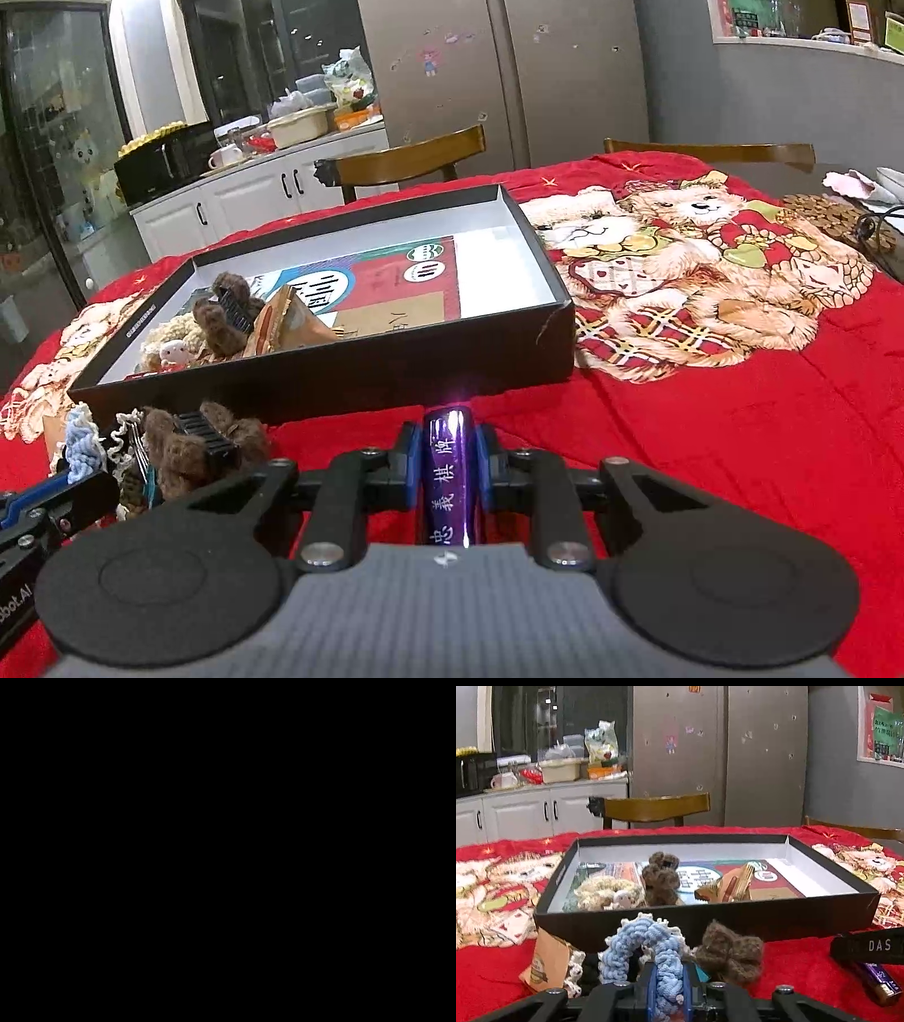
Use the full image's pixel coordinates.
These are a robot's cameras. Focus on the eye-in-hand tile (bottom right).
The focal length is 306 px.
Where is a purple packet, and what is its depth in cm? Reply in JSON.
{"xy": [878, 983], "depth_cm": 18.6}
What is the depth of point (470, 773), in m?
1.475
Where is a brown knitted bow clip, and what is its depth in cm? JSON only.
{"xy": [660, 879], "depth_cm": 29.4}
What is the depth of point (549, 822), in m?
1.701
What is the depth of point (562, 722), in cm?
184.1
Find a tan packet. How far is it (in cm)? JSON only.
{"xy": [732, 887], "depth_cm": 27.4}
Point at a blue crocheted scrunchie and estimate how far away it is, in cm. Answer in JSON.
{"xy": [646, 942], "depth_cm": 16.5}
